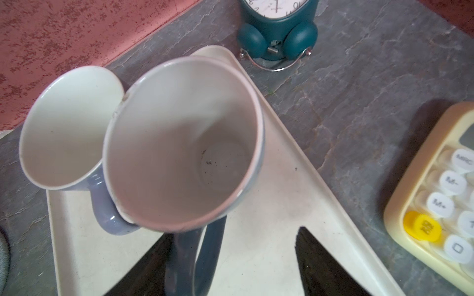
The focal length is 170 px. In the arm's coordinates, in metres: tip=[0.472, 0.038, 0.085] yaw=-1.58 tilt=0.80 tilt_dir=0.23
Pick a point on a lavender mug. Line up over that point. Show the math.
Lavender mug: at (69, 128)
Going straight down, the gripper lands at: (249, 222)
Offset right in the picture ≈ -0.140 m
Offset up in the picture ≈ 0.074 m
Picture right, in the arm's axes = (cos(yaw), sin(yaw)) = (cos(-1.58), sin(-1.58)) = (-0.009, -1.000)
Picture up, in the arm's axes = (-sin(yaw), cos(yaw)) = (1.000, -0.009)
Move = offset right · picture right + offset up · picture up = -0.140 · (-0.009, -1.000) + 0.074 · (1.000, -0.009) = (0.075, 0.139) m
Goal = tip + move = (0.472, 0.038) + (0.075, 0.139) = (0.547, 0.177) m
Distance to move = √(0.075² + 0.139²) = 0.158 m
Lined up to begin with (within 0.02 m)? 0.158 ≥ 0.02, so no
